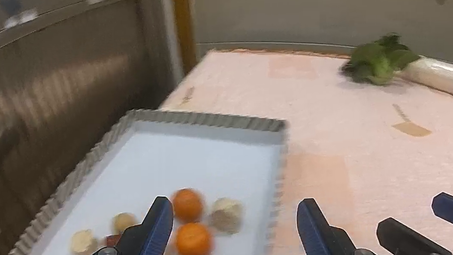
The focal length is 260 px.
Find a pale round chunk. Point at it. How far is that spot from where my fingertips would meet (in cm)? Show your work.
Where the fingertips would meet: pixel (232, 209), depth ~ 13.1 cm
Pale round chunk: pixel (226, 212), depth ~ 22.2 cm
Ahead = object depth - fingertip depth = 22.2 - 13.1 = 9.1 cm
Right of the fingertips ~ -0.6 cm
Down from the fingertips ~ 2.7 cm
Straight-line distance = sqrt(ahead**2 + right**2 + down**2) = sqrt(9.1**2 + (-0.6)**2 + 2.7**2) = 9.5 cm
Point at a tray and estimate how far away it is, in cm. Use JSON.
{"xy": [152, 153], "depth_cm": 33.9}
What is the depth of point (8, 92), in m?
0.263
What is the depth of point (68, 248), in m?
0.217
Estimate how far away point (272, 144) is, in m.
0.339
